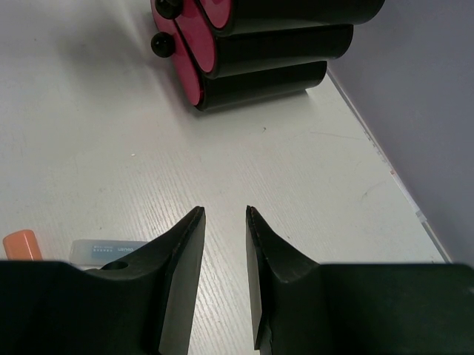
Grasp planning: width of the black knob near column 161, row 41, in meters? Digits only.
0.028

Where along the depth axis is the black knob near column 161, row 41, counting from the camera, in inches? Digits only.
14.1

